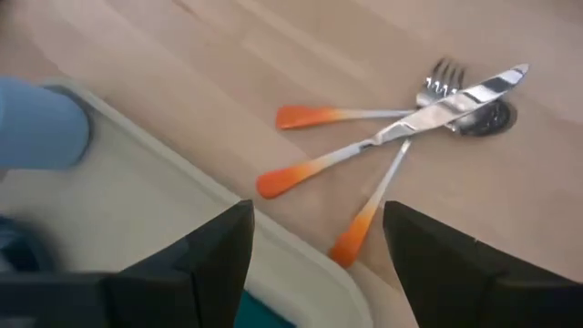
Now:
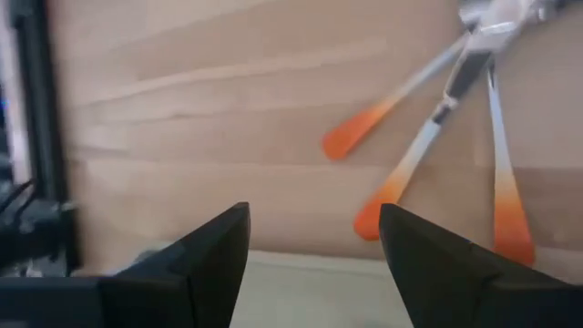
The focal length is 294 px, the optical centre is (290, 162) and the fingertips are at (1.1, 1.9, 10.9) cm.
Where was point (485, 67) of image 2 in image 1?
[406, 136]
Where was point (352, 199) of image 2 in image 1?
[269, 162]
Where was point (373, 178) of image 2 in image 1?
[294, 157]
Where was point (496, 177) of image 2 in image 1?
[366, 204]
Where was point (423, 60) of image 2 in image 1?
[377, 104]
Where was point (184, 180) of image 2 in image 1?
[143, 56]
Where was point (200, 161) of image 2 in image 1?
[171, 52]
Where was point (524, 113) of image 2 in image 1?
[406, 178]
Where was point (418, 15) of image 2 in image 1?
[396, 77]
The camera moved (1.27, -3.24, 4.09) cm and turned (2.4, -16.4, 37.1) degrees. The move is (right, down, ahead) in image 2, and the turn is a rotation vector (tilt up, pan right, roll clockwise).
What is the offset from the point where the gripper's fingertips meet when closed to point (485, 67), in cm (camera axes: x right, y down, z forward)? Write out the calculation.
Same point in image 1: (406, 136)
Lens distortion: small
With the camera's turn undone = (406, 136) rotated by (-2.4, 16.4, -37.1) degrees = (466, 41)
Disparity in y = 41 - 67 = -26 px
Pixels from centre = 41 - 162 = -121 px
Depth = (focal length * move down - pixels from centre * move ahead) / disparity = (294 * (-3.24) - (-121) * 4.09) / (-26) = (-952.56 - (-494.89)) / (-26) = -457.67 / (-26) = 17.6 cm
Right of the camera ≈ 11.9 cm
Down from the camera ≈ -5.7 cm
Offset = (right, down, depth) - fingertips = (11.9, -5.7, 17.6) - (1.1, 1.9, 10.9) = (10.8, -7.6, 6.7) cm
Between the fingers? no
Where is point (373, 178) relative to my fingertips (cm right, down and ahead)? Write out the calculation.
Same point in image 1: (294, 157)
Lens distortion: small
With the camera's turn undone = (294, 157) rotated by (-2.4, 16.4, -37.1) degrees = (375, 140)
Disparity in y = 140 - 178 = -38 px
Pixels from centre = 140 - 162 = -22 px
Depth = (focal length * move down - pixels from centre * move ahead) / disparity = (294 * (-3.24) - (-22) * 4.09) / (-38) = (-952.56 - (-89.98)) / (-38) = -862.58 / (-38) = 22.7 cm
Right of the camera = (x - centre x) * depth / focal length = (373 - 290) * 22.7 / 294 = 6.4 cm
Down from the camera = (y - centre y) * depth / focal length = (178 - 162) * 22.7 / 294 = 1.2 cm
Offset = (right, down, depth) - fingertips = (6.4, 1.2, 22.7) - (1.1, 1.9, 10.9) = (5.3, -0.7, 11.8) cm
Between the fingers? no
